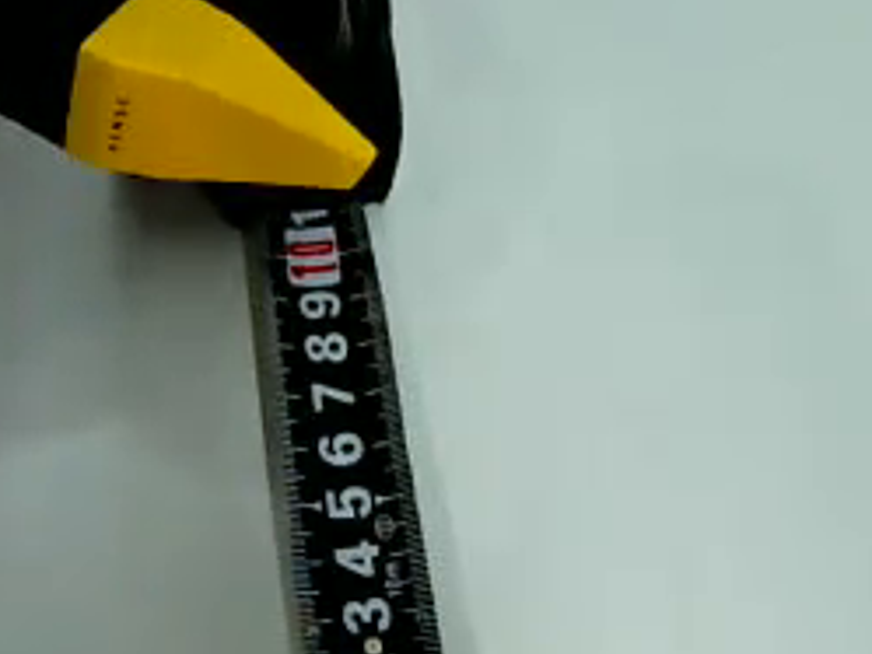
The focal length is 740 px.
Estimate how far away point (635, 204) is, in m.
0.158
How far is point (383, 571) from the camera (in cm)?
11.5
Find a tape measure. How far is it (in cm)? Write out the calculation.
Position in the image: (355, 547)
Endpoints: (280, 517), (416, 500)
Size in pixels = sqrt((416 - 280)^2 + (517 - 500)^2) = 137 px
Real size ≈ 2.2 cm
Distance = focal length * real size / size in pixels = 740 * 2.2 / 137 = 11.9 cm
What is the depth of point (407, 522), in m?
0.117
